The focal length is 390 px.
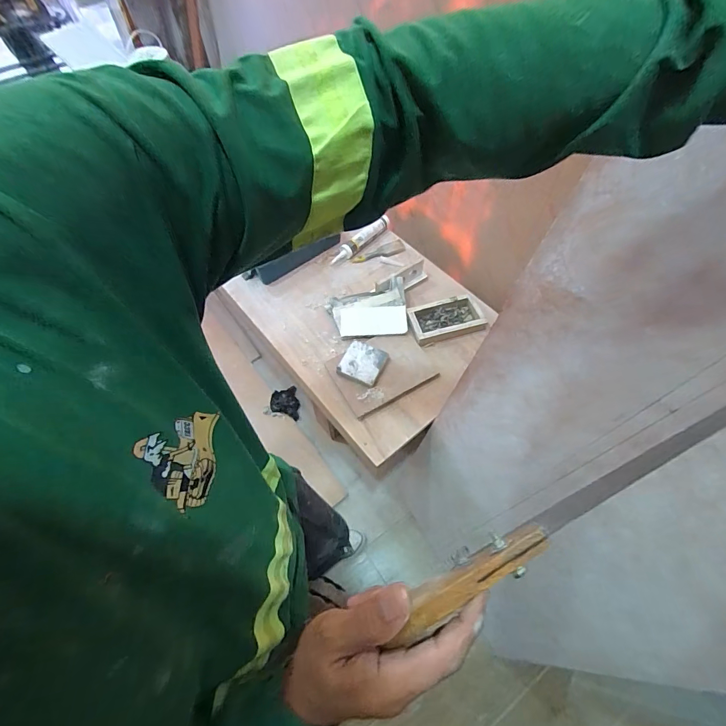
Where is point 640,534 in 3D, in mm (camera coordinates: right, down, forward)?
(416, 257, 579)

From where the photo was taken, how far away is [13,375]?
0.174 meters

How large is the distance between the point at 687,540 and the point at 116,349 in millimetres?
692

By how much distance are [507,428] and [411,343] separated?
0.440m

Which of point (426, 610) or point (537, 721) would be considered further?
point (537, 721)

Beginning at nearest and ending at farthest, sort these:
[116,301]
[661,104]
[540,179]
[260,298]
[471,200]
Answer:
[116,301] < [661,104] < [540,179] < [471,200] < [260,298]

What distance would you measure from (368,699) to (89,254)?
1.009ft

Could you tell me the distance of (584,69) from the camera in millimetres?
240

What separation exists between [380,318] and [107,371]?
99.4 cm

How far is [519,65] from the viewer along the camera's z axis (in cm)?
24.6

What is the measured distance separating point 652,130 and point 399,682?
0.392 m

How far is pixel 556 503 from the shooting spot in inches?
27.54

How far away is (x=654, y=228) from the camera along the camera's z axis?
1.372 ft

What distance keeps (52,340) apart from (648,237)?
53.8 cm

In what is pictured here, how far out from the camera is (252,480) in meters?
0.336

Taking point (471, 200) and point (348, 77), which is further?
point (471, 200)

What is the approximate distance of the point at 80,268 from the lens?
188 mm

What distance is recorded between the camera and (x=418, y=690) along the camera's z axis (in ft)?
0.796

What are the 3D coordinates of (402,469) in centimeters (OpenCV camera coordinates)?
(14.8, 39.6, 144.6)

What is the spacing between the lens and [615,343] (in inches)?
19.67

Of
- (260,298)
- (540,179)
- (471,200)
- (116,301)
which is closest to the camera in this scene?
(116,301)

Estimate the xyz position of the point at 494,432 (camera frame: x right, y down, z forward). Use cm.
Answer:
(27.1, 14.4, 80.1)

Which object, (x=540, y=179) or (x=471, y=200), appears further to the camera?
(x=471, y=200)
